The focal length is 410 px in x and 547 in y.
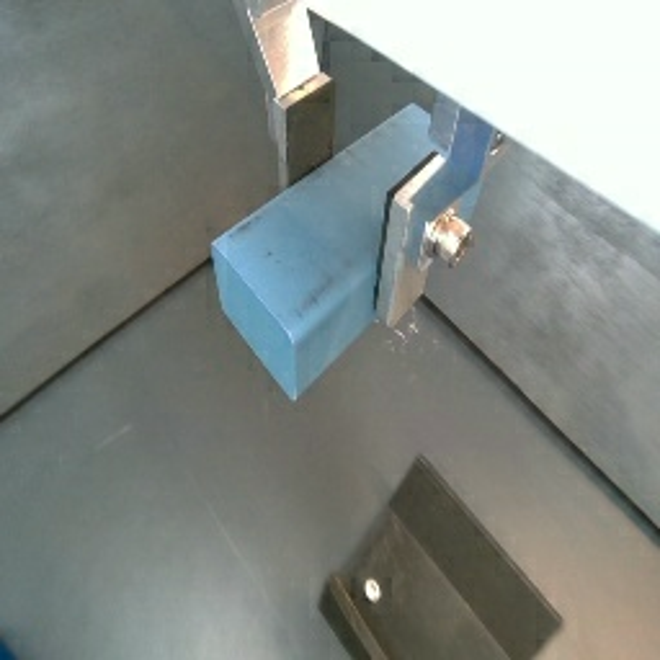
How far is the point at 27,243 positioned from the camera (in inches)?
12.60

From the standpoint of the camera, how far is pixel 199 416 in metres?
0.341

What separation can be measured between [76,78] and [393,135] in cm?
29.9

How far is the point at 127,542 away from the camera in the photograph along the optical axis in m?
0.293

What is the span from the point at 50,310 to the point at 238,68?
0.802 ft

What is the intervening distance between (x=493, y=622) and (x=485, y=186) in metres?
0.276

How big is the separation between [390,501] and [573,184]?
0.846ft

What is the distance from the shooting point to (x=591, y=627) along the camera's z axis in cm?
29.2

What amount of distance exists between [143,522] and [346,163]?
257mm

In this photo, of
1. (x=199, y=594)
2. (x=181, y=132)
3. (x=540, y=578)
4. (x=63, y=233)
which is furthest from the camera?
(x=181, y=132)

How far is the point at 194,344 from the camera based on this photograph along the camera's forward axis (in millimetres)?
370

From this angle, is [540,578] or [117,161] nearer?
[540,578]

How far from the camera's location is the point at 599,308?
33.8cm

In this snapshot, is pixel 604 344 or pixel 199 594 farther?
pixel 604 344

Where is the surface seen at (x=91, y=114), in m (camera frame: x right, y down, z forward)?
(-0.194, -0.138, 0.336)

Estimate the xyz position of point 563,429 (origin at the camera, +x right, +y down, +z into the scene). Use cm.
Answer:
(21.1, 6.3, 35.0)

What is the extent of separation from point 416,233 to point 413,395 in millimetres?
263

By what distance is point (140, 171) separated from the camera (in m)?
0.362

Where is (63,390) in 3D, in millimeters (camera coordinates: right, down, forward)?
(-220, 37, 340)

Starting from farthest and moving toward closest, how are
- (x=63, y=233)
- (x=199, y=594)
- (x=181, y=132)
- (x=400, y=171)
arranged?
1. (x=181, y=132)
2. (x=63, y=233)
3. (x=199, y=594)
4. (x=400, y=171)

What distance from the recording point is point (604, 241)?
0.337m

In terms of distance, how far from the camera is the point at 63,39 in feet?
1.052
